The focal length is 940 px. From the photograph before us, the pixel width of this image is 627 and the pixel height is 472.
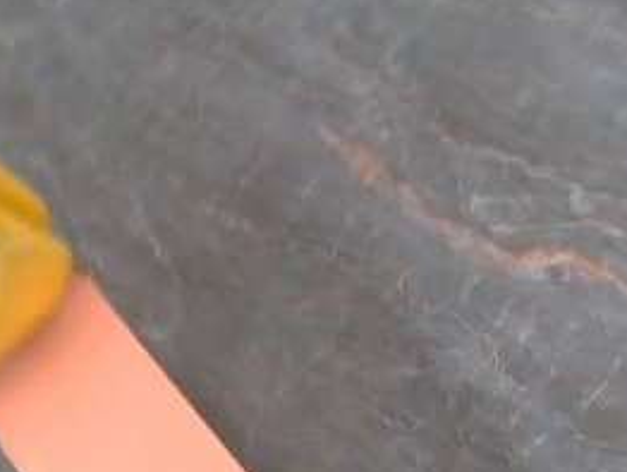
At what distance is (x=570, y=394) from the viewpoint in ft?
1.04

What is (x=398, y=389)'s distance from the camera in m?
0.32

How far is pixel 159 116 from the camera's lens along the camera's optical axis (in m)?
0.38

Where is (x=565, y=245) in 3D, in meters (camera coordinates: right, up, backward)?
(0.091, -0.004, -0.343)

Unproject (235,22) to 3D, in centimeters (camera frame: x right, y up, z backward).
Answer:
(-3.2, 8.7, -40.2)

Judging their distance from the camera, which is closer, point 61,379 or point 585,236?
point 61,379

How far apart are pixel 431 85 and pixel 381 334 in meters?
0.11

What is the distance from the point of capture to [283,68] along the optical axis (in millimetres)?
389

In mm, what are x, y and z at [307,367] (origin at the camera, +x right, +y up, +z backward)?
(-2, -47, -328)

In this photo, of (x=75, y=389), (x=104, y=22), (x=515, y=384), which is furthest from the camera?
(x=104, y=22)

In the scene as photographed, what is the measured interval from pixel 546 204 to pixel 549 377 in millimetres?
67

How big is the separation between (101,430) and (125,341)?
0.074 feet

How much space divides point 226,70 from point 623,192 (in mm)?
163

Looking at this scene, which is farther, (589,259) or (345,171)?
(345,171)

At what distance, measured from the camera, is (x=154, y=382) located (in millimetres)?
221

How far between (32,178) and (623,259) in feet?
0.75

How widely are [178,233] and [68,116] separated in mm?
74

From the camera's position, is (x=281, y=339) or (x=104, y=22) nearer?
(x=281, y=339)

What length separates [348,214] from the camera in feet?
1.17

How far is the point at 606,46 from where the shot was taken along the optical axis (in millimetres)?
381

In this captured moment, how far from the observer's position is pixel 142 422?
8.52 inches

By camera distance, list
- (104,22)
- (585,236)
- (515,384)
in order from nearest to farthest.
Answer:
1. (515,384)
2. (585,236)
3. (104,22)

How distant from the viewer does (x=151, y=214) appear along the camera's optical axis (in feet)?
1.19
